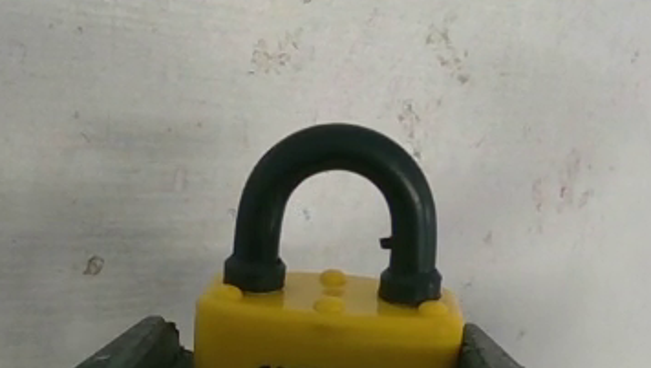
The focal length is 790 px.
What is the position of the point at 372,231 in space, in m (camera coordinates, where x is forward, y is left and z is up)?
(0.271, -0.016, -0.017)

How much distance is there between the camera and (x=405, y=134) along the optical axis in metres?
0.272

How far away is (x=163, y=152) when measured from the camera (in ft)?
0.691

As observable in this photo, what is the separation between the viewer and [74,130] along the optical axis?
193mm

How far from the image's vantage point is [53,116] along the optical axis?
18.9 centimetres

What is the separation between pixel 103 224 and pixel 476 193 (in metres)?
0.155

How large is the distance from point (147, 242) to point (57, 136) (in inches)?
1.52

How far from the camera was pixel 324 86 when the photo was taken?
0.798ft

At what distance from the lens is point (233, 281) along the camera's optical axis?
0.131 m

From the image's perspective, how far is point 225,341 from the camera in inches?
4.85

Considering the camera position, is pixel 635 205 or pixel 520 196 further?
pixel 635 205

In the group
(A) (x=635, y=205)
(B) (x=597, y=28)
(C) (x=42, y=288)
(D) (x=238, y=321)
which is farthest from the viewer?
(A) (x=635, y=205)

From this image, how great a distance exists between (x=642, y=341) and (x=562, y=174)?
0.512ft

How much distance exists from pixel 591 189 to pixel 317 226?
0.553ft

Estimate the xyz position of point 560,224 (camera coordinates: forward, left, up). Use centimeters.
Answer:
(35.4, -10.6, -1.8)

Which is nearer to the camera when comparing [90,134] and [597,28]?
[90,134]

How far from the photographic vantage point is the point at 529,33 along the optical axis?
0.308 m

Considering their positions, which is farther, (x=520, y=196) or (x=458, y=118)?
(x=520, y=196)

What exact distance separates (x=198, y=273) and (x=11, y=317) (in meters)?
0.053

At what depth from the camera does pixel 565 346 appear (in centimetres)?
38.2

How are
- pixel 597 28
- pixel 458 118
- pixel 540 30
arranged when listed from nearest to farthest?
1. pixel 458 118
2. pixel 540 30
3. pixel 597 28

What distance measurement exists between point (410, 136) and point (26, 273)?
0.449 feet

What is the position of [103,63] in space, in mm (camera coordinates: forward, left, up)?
(195, 53, 29)
